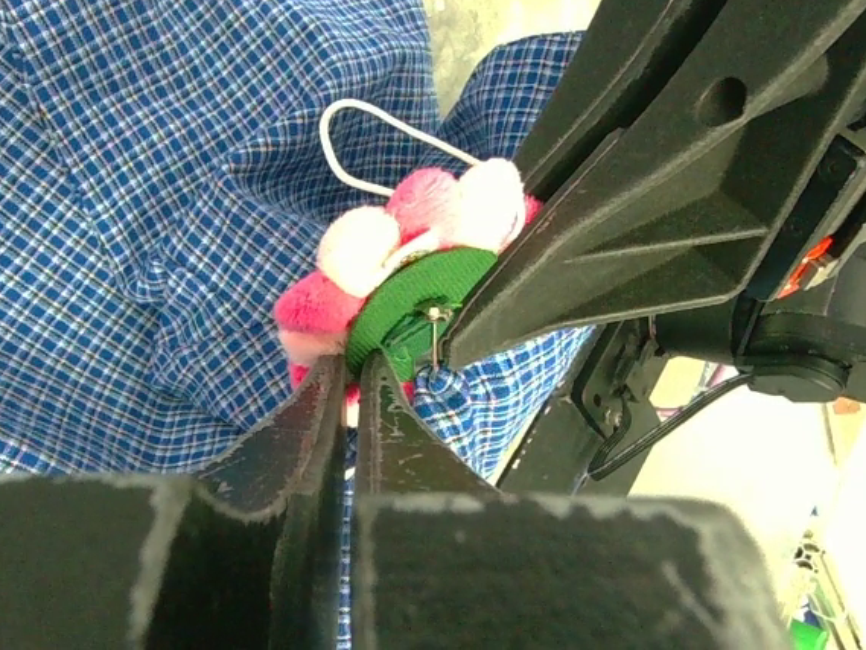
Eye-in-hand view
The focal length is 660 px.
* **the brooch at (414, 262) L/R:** right
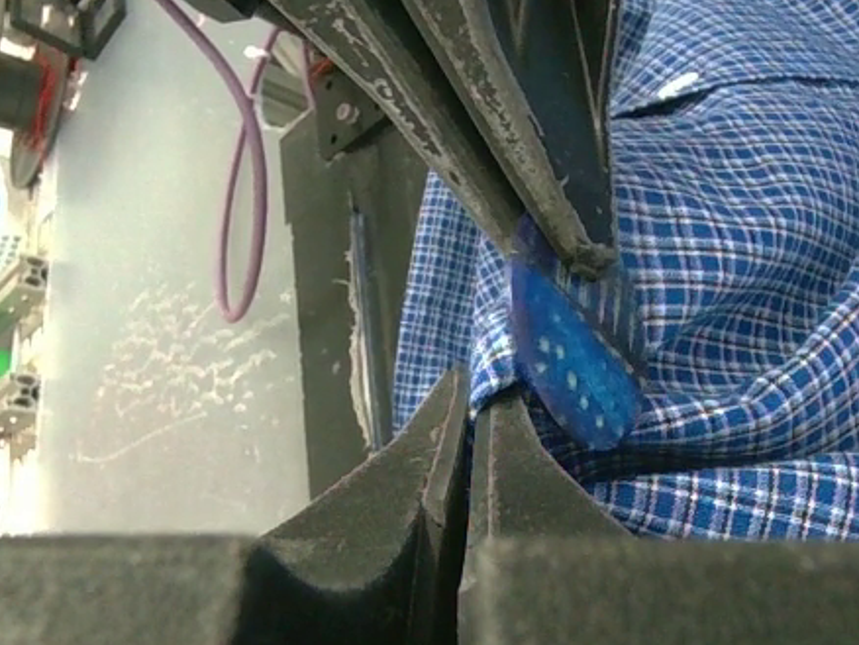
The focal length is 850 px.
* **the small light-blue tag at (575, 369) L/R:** right
